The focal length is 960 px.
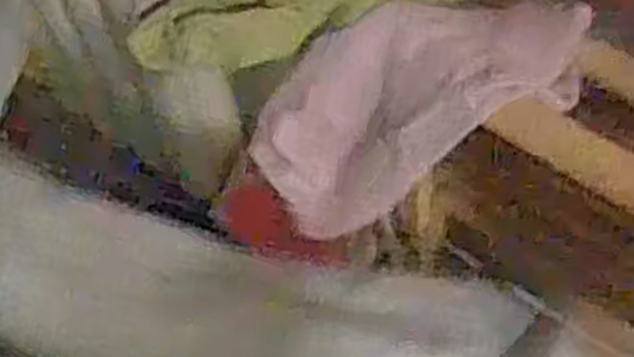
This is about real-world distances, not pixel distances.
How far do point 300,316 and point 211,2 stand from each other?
0.163 metres

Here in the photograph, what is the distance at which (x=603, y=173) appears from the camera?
0.374m

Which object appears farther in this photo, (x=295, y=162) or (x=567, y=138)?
(x=295, y=162)

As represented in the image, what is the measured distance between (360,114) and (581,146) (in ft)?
0.325

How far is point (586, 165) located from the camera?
37.6 centimetres

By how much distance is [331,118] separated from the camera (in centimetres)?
42.9

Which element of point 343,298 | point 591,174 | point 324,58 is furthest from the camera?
point 343,298

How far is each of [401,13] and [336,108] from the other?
51 mm

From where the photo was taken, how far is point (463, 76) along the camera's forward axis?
0.394 m

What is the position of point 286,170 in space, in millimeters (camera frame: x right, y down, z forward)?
(-14, -3, 437)

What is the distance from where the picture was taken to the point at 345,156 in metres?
0.433

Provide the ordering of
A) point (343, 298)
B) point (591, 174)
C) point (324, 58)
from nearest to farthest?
point (591, 174)
point (324, 58)
point (343, 298)

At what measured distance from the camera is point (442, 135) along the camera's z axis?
1.302 ft

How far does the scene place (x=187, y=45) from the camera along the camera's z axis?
0.442 m

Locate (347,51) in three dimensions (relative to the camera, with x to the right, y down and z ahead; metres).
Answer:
(0.014, -0.056, 0.421)

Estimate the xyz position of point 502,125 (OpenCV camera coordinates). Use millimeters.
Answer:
(77, -22, 394)

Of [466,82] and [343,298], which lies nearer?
[466,82]

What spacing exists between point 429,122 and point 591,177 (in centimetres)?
7.0

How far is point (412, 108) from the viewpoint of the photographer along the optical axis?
0.406m

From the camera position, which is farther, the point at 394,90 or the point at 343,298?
the point at 343,298

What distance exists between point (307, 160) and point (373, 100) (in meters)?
0.041

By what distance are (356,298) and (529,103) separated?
0.152m

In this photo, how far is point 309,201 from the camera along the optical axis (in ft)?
1.444
